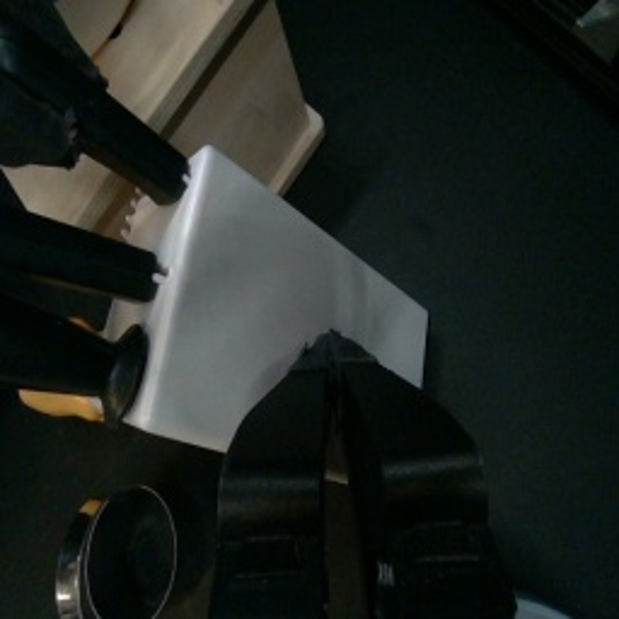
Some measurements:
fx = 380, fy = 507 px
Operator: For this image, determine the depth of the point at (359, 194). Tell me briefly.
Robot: About 23 cm from the camera.
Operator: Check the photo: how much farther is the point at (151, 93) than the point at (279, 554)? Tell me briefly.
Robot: The gap is 9 cm.
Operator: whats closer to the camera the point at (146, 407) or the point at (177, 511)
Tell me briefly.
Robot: That would be the point at (146, 407).
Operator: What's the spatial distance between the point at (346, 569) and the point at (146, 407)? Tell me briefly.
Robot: Close to 12 cm.
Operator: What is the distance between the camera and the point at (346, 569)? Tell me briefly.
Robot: Estimated at 18 cm.
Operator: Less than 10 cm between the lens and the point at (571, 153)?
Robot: No
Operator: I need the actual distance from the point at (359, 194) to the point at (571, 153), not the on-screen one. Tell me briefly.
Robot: My estimate is 11 cm.
